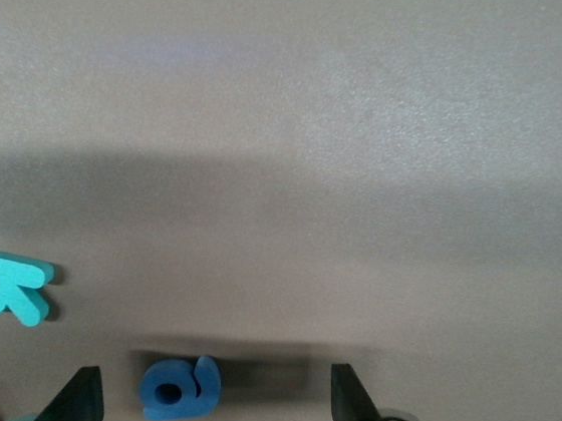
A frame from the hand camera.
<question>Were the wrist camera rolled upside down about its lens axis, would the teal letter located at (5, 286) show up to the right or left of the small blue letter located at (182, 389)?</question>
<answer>Right.</answer>
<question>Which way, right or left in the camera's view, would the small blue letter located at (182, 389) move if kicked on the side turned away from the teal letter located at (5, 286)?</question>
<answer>Left.</answer>
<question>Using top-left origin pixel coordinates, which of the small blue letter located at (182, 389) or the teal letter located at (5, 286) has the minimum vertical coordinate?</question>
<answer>The teal letter.</answer>
